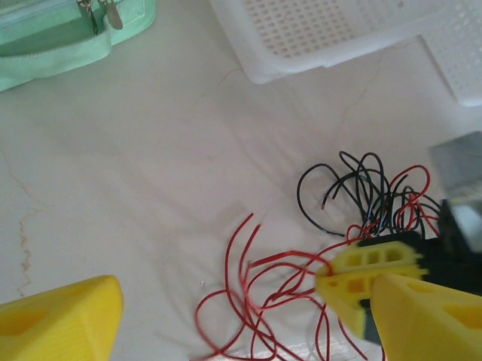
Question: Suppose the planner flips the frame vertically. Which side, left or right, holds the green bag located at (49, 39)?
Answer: left

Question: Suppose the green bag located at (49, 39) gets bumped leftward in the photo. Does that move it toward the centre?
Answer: no

